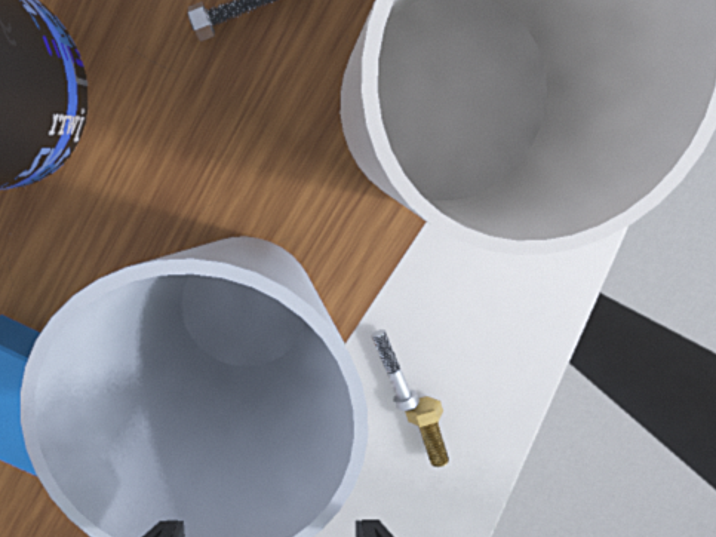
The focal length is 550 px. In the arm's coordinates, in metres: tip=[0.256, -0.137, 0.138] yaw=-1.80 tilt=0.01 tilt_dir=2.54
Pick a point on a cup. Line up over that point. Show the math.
Cup: pixel (197, 405)
Spot straight below the gripper: (281, 424)
Error right in the image ≈ -0.029 m
Error up in the image ≈ -0.001 m
Image right, in the arm's axes = (cos(yaw), sin(yaw)) = (cos(-1.80), sin(-1.80)) = (-0.227, -0.974)
Image up, in the arm's axes = (-sin(yaw), cos(yaw)) = (0.974, -0.227)
Move = error right × image right + error up × image up = -0.029 × (-0.227, -0.974) + (-0.001) × (0.974, -0.227) = (0.006, 0.028) m
Goal = tip + move = (0.256, -0.137) + (0.006, 0.028) = (0.262, -0.109) m
Length of the move = √(0.006² + 0.028²) = 0.029 m
Lined up to begin with (within 0.02 m)? 0.029 ≥ 0.02, so no
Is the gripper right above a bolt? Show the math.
Bolt: pixel (395, 373)
Spot straight below the gripper: (281, 424)
Error right in the image ≈ 0.040 m
Error up in the image ≈ -0.002 m
Image right, in the arm's axes = (cos(yaw), sin(yaw)) = (cos(-1.80), sin(-1.80)) = (-0.227, -0.974)
Image up, in the arm's axes = (-sin(yaw), cos(yaw)) = (0.974, -0.227)
Move = error right × image right + error up × image up = 0.040 × (-0.227, -0.974) + (-0.002) × (0.974, -0.227) = (-0.011, -0.039) m
Goal = tip + move = (0.256, -0.137) + (-0.011, -0.039) = (0.245, -0.176) m
Length of the move = √((-0.011)² + (-0.039)²) = 0.041 m
Lined up (within 0.02 m)? 0.041 ≥ 0.02, so no
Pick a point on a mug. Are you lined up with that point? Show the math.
Mug: pixel (538, 82)
Spot straight below the gripper: (281, 424)
Error right in the image ≈ 0.085 m
Error up in the image ≈ 0.101 m
Image right, in the arm's axes = (cos(yaw), sin(yaw)) = (cos(-1.80), sin(-1.80)) = (-0.227, -0.974)
Image up, in the arm's axes = (-sin(yaw), cos(yaw)) = (0.974, -0.227)
Move = error right × image right + error up × image up = 0.085 × (-0.227, -0.974) + 0.101 × (0.974, -0.227) = (0.079, -0.106) m
Goal = tip + move = (0.256, -0.137) + (0.079, -0.106) = (0.335, -0.243) m
Length of the move = √(0.079² + (-0.106)²) = 0.132 m
Lined up (within 0.02 m)? 0.132 ≥ 0.02, so no
